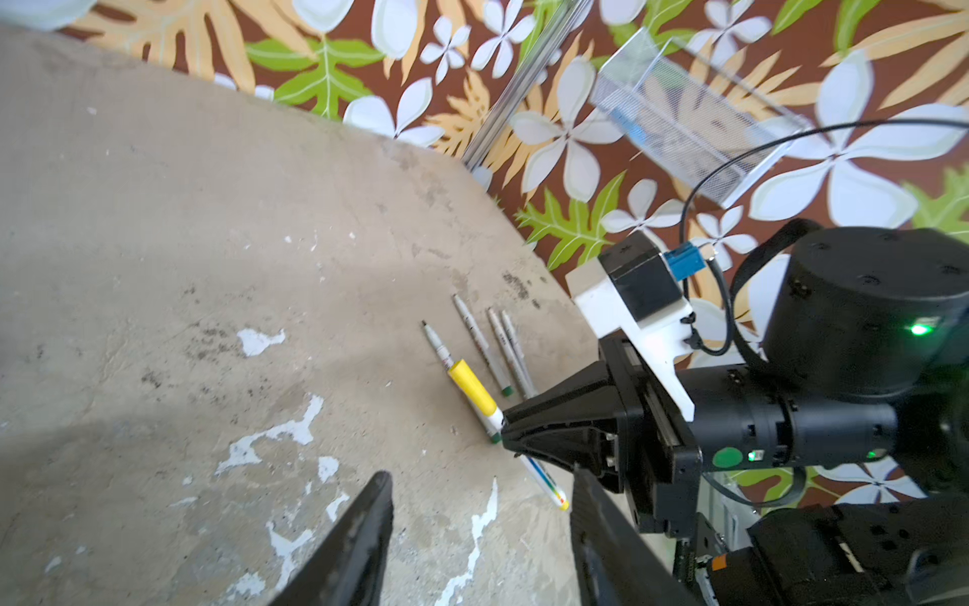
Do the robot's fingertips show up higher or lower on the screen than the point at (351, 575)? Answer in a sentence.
The robot's fingertips are higher in the photo.
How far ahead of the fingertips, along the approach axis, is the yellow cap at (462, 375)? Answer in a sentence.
Ignoring sideways offset, the yellow cap at (462, 375) is ahead of the fingertips along the gripper's pointing direction by 10.8 centimetres.
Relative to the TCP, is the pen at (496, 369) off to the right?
Yes
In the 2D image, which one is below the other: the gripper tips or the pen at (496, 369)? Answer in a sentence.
The gripper tips appear below the pen at (496, 369) in the 2D image.
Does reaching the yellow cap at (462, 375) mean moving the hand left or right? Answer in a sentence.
To grasp the yellow cap at (462, 375), the jaws have to slide left.
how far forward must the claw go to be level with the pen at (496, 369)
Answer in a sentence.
For the fingertips to be even with the pen at (496, 369), the arm must advance 24.7 centimetres.
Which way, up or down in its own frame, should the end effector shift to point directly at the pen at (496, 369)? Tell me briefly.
Move down.
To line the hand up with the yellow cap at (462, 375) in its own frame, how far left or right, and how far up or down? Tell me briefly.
You'd move 1.0 centimetres to the left and 4.7 centimetres down.
